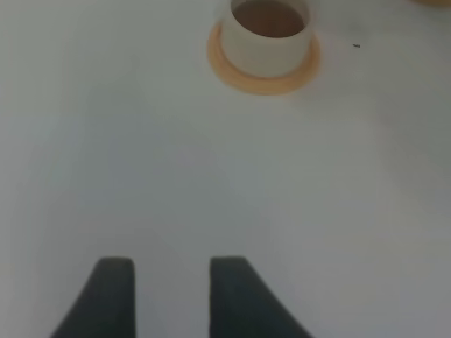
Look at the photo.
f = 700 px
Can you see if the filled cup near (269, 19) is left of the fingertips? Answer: no
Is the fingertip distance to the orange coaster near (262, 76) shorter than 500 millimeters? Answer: yes
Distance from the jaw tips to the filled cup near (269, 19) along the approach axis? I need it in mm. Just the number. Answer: 276
